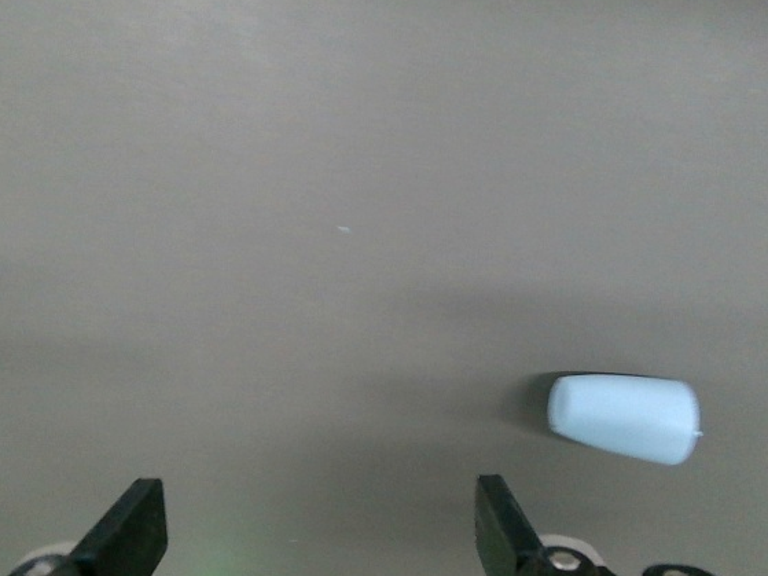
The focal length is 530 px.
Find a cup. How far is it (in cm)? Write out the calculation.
Pixel: (625, 417)
Edges: (618, 454), (631, 375)
Apparent size = √((631 - 618)² + (454 - 375)²) = 80 px
Physical size ≈ 7.2 cm
Depth = focal length × physical size / apparent size = 530 × 7.2 / 80 = 47.7 cm
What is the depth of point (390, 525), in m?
0.580
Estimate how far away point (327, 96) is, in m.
0.456
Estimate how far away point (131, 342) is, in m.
0.526
